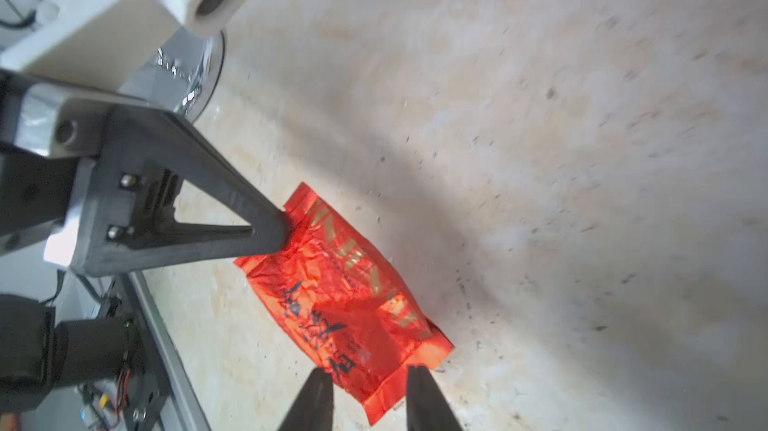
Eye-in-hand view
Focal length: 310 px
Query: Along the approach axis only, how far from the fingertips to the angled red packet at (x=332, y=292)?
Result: 3.8 cm
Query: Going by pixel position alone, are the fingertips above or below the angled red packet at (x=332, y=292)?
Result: Below
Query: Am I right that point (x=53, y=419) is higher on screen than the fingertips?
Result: No
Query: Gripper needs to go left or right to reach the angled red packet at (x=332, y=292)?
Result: Left
